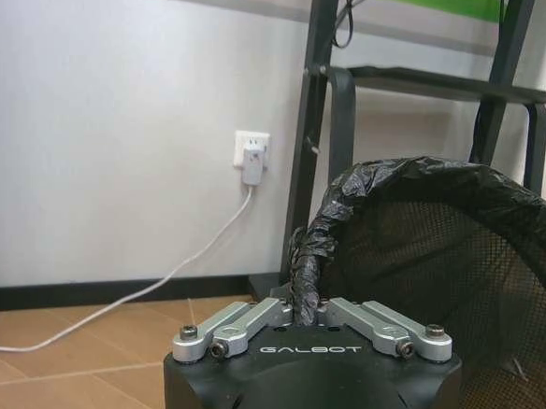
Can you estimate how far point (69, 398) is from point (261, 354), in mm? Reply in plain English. Going straight from point (261, 354) to point (69, 398) covers 644 mm.
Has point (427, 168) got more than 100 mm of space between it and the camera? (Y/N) Y
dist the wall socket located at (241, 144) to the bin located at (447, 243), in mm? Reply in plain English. As the crow flies, the wall socket located at (241, 144) to the bin located at (447, 243) is 663 mm.
